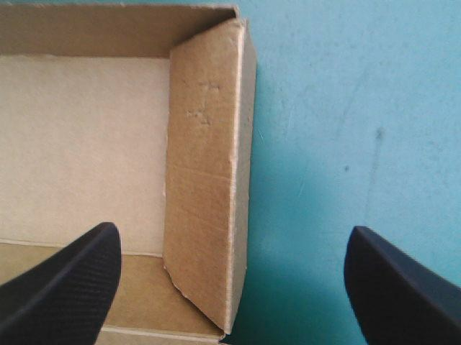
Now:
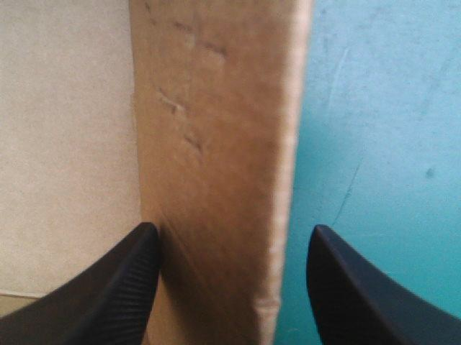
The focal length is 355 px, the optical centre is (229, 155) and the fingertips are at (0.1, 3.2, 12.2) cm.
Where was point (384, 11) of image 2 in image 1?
[310, 87]
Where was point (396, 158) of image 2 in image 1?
[326, 161]
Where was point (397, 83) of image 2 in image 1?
[321, 121]
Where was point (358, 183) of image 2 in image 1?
[307, 176]
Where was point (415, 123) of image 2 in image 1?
[334, 142]
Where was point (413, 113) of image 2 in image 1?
[332, 136]
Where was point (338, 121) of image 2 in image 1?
[293, 141]
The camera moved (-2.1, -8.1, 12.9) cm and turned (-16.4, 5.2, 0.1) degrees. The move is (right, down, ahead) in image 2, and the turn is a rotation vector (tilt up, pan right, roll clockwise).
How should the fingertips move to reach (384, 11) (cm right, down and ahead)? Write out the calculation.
In image 1: (310, 87)
Lens distortion: small
Corrected for the turn = (310, 87) rotated by (16.4, -5.2, -0.1) degrees = (283, -26)
Parallax in x = 283 - 384 = -101 px
Pixels from centre = 283 - 229 = 54 px
Depth = (focal length × move right - pixels from centre × move ahead) / parallax = (355 × (-2.1) - 54 × 12.9) / (-101) = (-745.5 - 696.6) / (-101) = -1442.1 / (-101) = 14.3 cm
Right of the camera = (x - centre x) × depth / focal length = (384 - 229) × 14.3 / 355 = 6.2 cm
Down from the camera = (y - centre y) × depth / focal length = (11 - 155) × 14.3 / 355 = -5.8 cm
From the fingertips = (right, down, depth) - fingertips = (6.2, -5.8, 14.3) - (0.1, 3.2, 12.2) = (6.1, -9.0, 2.1) cm
Is that point where the fingertips would close? no
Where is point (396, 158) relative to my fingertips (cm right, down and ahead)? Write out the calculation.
In image 1: (326, 161)
Lens distortion: small
Corrected for the turn = (326, 161) rotated by (16.4, -5.2, -0.1) degrees = (295, 58)
Parallax in x = 295 - 396 = -101 px
Pixels from centre = 295 - 229 = 66 px
Depth = (focal length × move right - pixels from centre × move ahead) / parallax = (355 × (-2.1) - 66 × 12.9) / (-101) = (-745.5 - 851.4) / (-101) = -1596.9 / (-101) = 15.8 cm
Right of the camera = (x - centre x) × depth / focal length = (396 - 229) × 15.8 / 355 = 7.4 cm
Down from the camera = (y - centre y) × depth / focal length = (158 - 155) × 15.8 / 355 = 0.1 cm
From the fingertips = (right, down, depth) - fingertips = (7.4, 0.1, 15.8) - (0.1, 3.2, 12.2) = (7.3, -3.1, 3.6) cm
Is that point where the fingertips would close? no
